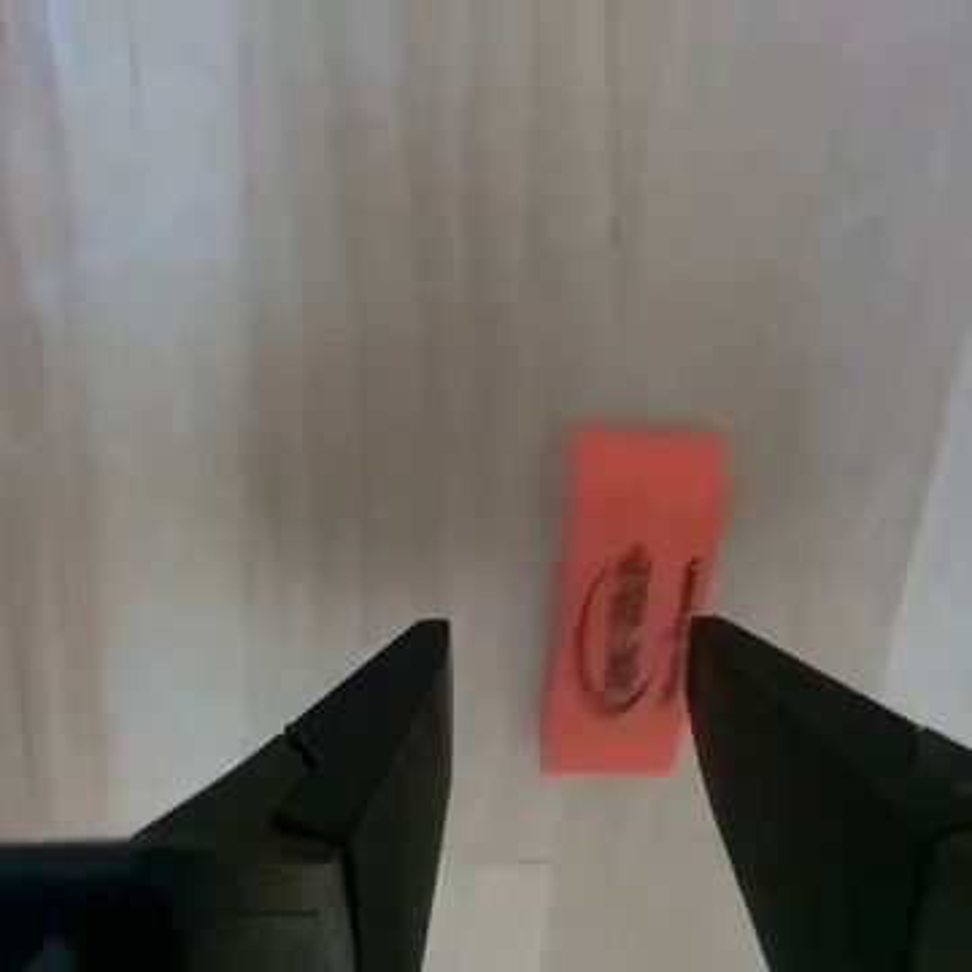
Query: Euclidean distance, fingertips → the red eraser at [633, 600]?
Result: 0.8 in
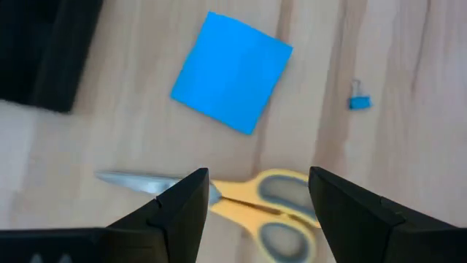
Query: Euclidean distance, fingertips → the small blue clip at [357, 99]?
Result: 5.1 in
